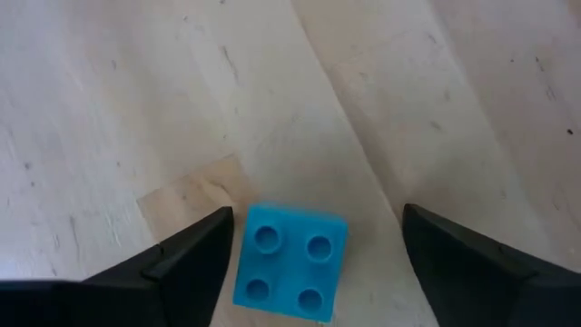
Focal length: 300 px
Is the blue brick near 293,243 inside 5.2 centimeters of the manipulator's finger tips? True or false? True.
